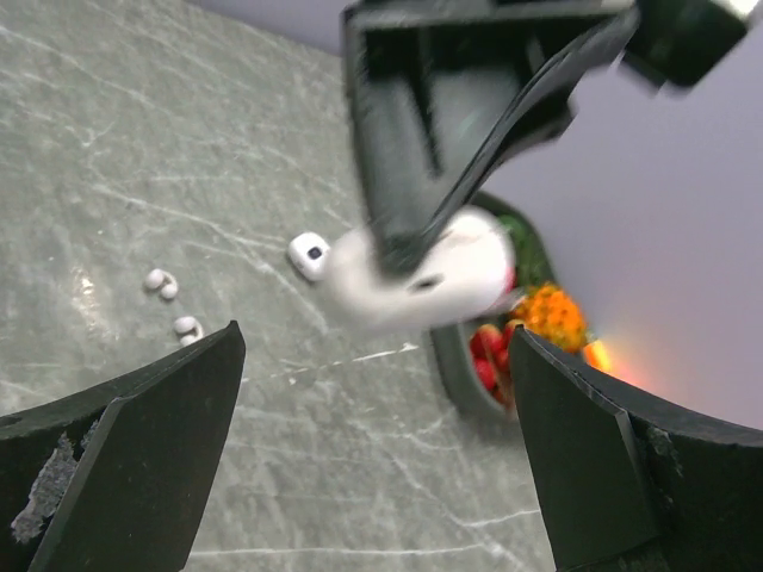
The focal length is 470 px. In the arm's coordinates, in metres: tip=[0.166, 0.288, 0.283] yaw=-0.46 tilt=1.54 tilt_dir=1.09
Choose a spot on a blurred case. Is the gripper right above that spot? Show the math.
Blurred case: at (421, 280)
Going straight down, the gripper lands at: (156, 500)
Error right in the picture ≈ 0.009 m
Error up in the picture ≈ 0.020 m
Picture right, in the arm's axes = (cos(yaw), sin(yaw)) = (cos(-0.46), sin(-0.46)) = (0.896, -0.444)
Picture up, in the arm's axes = (-sin(yaw), cos(yaw)) = (0.444, 0.896)
Move = error right × picture right + error up × picture up = 0.009 × (0.896, -0.444) + 0.020 × (0.444, 0.896) = (0.017, 0.014) m
New position = tip + move = (0.166, 0.288) + (0.017, 0.014) = (0.183, 0.302) m
Length of the move = √(0.017² + 0.014²) = 0.022 m
Lined up (within 0.02 m)? 0.022 ≥ 0.02, so no
